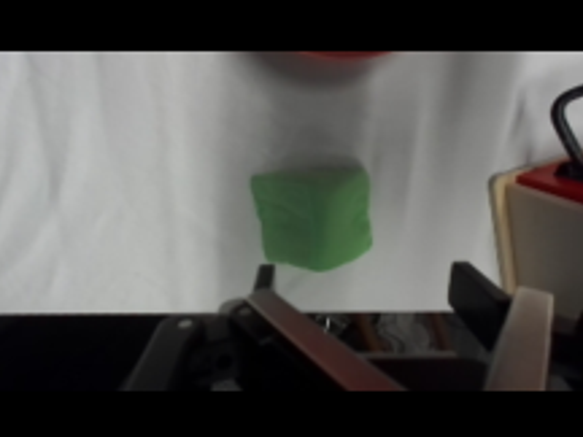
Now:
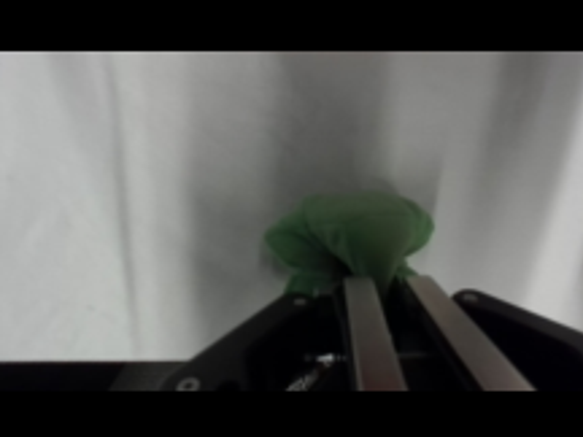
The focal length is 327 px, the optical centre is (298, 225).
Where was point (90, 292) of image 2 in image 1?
[138, 261]
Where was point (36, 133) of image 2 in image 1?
[104, 156]
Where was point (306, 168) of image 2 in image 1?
[282, 173]
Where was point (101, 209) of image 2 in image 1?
[145, 204]
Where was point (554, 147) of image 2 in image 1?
[456, 153]
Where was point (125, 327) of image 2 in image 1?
[162, 286]
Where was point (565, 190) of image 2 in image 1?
[468, 183]
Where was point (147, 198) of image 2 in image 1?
[175, 196]
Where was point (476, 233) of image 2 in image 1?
[406, 215]
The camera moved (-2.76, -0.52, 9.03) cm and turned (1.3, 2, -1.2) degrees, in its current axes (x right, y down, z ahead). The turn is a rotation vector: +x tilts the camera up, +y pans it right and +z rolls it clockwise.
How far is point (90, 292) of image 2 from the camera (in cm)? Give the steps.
Same point in image 1: (138, 261)
Lens distortion: small
Without the rotation = (138, 261) rotated by (-1.3, -2, 1.2) degrees = (122, 266)
Parallax in x = 122 − 90 = 32 px
Pixels from centre = 122 − 298 = -176 px
Depth = (focal length × move right − pixels from centre × move ahead) / parallax = (327 × (-2.76) − (-176) × 9.03) / 32 = (-902.52 − (-1589.28)) / 32 = 686.76 / 32 = 21.5 cm
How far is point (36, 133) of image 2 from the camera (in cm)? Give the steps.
Same point in image 1: (104, 156)
Lens distortion: small
Without the rotation = (104, 156) rotated by (-1.3, -2, 1.2) degrees = (91, 158)
Parallax in x = 91 − 36 = 55 px
Pixels from centre = 91 − 298 = -207 px
Depth = (focal length × move right − pixels from centre × move ahead) / parallax = (327 × (-2.76) − (-207) × 9.03) / 55 = (-902.52 − (-1869.21)) / 55 = 966.69 / 55 = 17.6 cm
